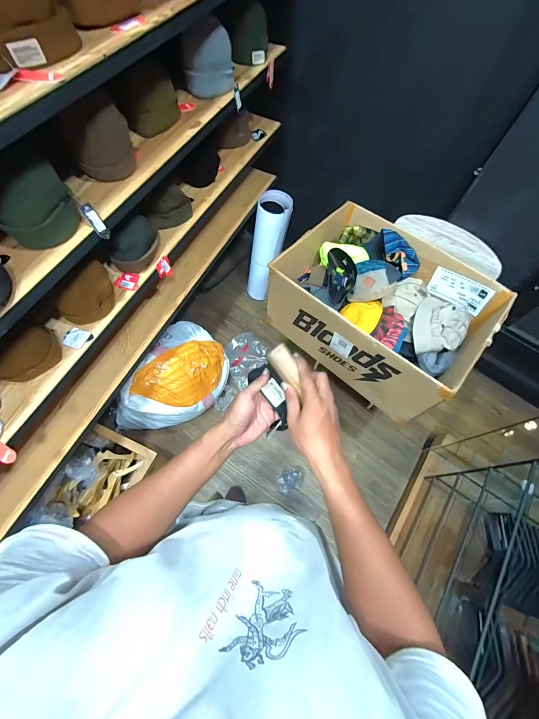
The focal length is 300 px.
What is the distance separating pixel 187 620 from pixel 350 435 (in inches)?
56.73

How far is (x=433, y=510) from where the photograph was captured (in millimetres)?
1297

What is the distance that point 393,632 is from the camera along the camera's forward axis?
34.3cm

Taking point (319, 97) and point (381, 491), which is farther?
point (381, 491)

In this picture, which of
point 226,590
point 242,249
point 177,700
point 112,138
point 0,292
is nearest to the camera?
point 177,700

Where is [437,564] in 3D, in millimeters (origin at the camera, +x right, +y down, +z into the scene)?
(683, 834, 1223)

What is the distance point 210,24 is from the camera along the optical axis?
2.595 ft

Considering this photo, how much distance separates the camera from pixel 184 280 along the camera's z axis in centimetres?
115.0

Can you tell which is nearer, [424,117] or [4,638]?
[4,638]

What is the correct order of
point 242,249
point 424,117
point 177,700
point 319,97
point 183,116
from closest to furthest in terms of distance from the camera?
point 177,700 < point 183,116 < point 424,117 < point 319,97 < point 242,249

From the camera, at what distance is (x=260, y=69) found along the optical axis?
968 millimetres

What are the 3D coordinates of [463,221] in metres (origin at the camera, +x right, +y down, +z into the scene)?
(0.692, -0.491, 1.072)

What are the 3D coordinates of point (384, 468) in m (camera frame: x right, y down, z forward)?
(0.571, 0.544, 1.501)

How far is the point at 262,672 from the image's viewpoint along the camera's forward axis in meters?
0.23

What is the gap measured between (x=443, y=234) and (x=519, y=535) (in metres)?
0.98

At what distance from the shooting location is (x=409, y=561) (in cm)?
124.3

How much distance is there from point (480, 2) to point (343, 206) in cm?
60.2

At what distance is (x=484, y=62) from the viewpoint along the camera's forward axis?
2.975 ft

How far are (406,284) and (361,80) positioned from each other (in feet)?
2.65

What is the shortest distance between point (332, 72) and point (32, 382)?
4.906 ft

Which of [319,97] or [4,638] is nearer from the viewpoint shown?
[4,638]

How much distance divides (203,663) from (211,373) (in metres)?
1.21

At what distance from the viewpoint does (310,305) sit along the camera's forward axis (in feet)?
3.33
